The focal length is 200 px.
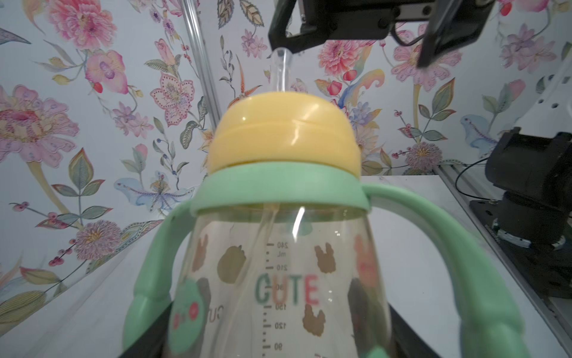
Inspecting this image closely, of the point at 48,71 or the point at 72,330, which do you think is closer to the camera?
the point at 72,330

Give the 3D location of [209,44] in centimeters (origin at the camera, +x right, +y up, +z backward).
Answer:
(-26.5, 43.7, -71.6)

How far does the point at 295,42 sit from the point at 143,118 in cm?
60.1

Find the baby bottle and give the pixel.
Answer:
[279,279]

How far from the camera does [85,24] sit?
1.491 ft

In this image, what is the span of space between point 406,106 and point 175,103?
27.99 inches

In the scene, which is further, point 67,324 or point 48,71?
point 48,71

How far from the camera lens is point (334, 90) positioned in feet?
2.02

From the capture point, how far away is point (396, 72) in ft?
1.78

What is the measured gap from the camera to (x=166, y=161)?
63.6 cm

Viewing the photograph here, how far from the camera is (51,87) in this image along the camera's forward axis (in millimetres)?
406

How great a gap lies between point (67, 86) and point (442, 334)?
750 mm

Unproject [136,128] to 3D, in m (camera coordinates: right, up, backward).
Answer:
(-0.407, 0.120, -0.555)

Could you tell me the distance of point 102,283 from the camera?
375 mm

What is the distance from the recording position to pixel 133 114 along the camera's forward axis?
1.794 ft

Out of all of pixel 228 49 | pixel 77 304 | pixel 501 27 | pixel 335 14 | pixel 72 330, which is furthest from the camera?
pixel 228 49

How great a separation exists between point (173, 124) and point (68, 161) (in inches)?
10.93

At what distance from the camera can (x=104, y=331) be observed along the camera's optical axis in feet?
0.94
